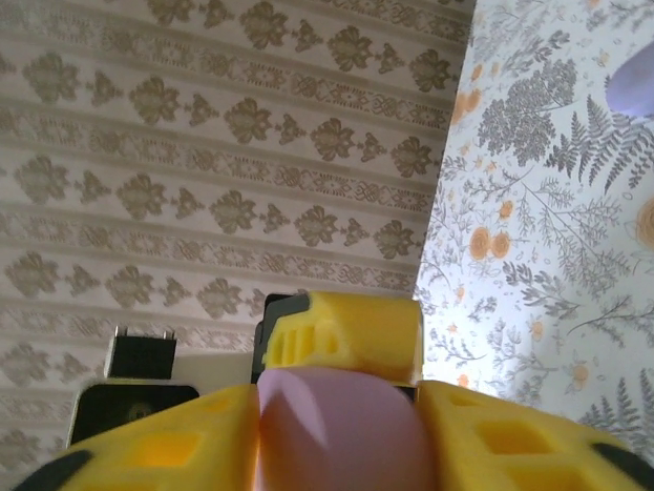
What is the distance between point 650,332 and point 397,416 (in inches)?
11.21

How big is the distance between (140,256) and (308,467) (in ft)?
2.06

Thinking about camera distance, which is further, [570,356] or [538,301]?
[538,301]

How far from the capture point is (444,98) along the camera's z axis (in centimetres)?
68.1

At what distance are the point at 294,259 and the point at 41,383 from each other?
43.6 centimetres

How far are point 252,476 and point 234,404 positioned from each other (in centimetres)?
1.8

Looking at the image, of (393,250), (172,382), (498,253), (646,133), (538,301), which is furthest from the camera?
(393,250)

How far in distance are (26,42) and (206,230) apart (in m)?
0.35

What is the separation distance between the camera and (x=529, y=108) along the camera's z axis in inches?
16.94

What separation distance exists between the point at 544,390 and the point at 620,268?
0.13 metres

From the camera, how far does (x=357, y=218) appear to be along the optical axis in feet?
2.26

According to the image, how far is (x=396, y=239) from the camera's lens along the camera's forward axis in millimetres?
706

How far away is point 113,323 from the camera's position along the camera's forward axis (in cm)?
64.2

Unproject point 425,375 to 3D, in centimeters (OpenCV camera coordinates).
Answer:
(13.6, 17.9, 56.0)

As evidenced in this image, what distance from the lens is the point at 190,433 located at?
0.07 meters

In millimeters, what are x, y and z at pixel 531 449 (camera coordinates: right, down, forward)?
(35, 35, 69)

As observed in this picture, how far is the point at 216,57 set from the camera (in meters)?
0.61

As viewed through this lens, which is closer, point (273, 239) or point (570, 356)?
point (570, 356)

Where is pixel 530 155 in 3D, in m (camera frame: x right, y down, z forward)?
(0.211, -0.094, 0.419)

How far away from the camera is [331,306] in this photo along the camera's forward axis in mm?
112

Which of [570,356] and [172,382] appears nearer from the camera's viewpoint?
[172,382]

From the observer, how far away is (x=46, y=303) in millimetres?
618

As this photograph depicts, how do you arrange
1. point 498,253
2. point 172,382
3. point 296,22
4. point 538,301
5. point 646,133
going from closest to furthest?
point 172,382 → point 646,133 → point 538,301 → point 498,253 → point 296,22
